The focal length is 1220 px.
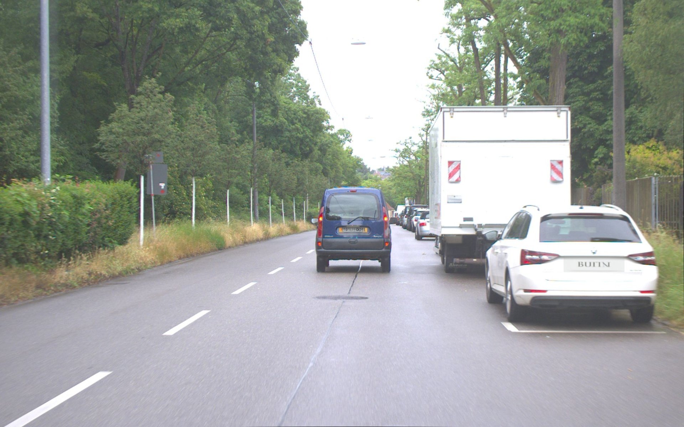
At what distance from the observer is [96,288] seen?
74.6 ft

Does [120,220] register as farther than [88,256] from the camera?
Yes

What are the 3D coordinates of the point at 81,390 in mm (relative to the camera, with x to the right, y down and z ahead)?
(-2072, 1446, 9783)

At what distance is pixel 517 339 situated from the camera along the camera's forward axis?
13.5 metres

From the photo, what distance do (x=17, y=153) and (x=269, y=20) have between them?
16.0 meters

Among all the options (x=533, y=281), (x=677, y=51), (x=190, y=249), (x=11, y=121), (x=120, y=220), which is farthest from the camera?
(x=11, y=121)

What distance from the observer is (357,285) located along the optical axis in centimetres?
2162

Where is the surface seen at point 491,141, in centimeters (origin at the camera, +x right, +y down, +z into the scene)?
(299, -132, 2400)

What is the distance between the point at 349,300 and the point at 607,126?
31285 mm

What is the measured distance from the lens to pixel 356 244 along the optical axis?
25.2 meters

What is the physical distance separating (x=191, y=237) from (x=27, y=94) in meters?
10.2

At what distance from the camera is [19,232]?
2035cm

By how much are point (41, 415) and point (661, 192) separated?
3077 cm

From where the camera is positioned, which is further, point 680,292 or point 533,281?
point 680,292

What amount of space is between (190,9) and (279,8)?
6.10 m

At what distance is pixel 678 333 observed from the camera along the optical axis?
45.6 ft

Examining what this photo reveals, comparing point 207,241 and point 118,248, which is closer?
point 118,248

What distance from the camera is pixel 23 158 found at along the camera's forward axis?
41.8 metres

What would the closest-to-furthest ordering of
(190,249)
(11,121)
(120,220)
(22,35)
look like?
(120,220), (190,249), (11,121), (22,35)

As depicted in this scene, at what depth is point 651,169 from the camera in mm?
40961

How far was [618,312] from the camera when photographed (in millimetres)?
14384

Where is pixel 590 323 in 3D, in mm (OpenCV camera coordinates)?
(2997, 1360, 14569)

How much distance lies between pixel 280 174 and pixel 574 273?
181 feet
